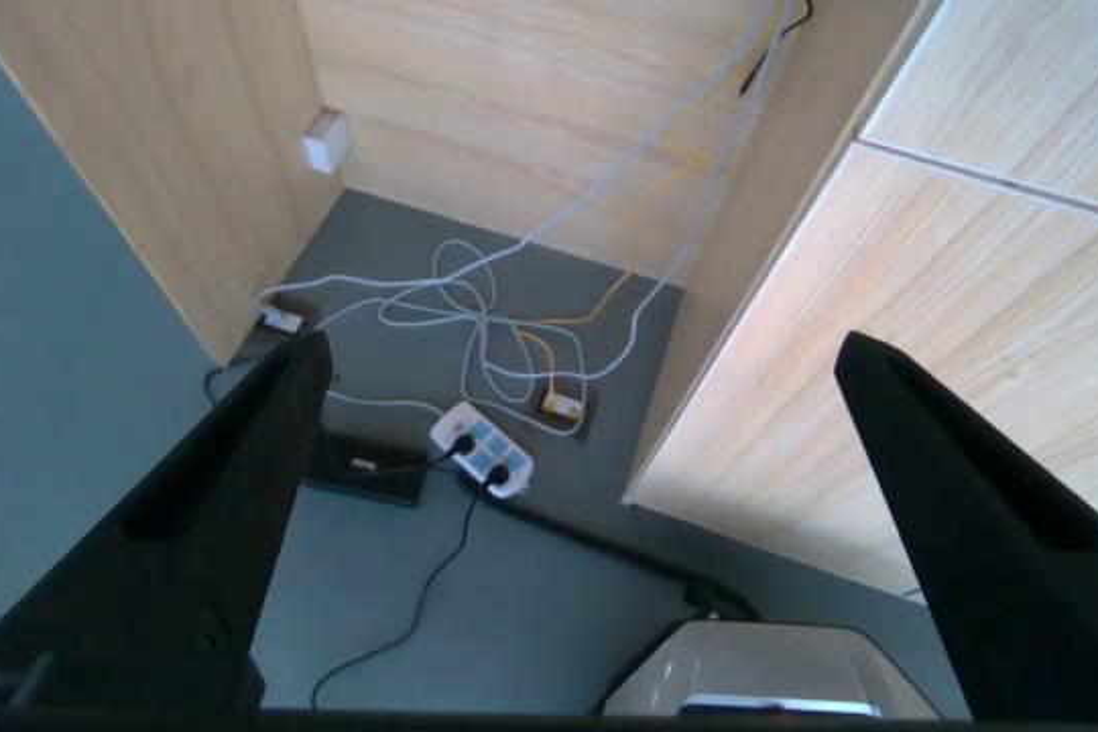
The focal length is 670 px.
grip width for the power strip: 89 mm
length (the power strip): 183 mm
